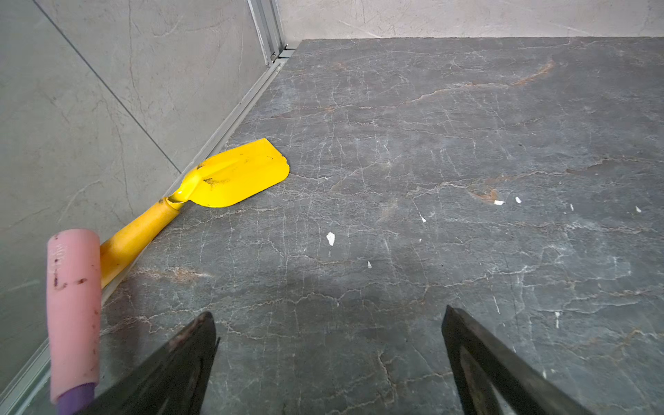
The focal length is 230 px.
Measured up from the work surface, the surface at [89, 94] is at 66 millimeters.
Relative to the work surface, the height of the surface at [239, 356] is 0 millimeters.
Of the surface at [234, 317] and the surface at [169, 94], the surface at [234, 317] is lower.
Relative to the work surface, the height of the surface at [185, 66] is 38 millimeters.
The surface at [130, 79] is 58 millimeters above the work surface.
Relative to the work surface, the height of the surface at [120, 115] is 41 millimeters.
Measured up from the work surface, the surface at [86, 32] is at 101 millimeters.
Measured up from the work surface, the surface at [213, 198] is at 15 millimeters.
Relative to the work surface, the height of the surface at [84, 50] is 92 millimeters.
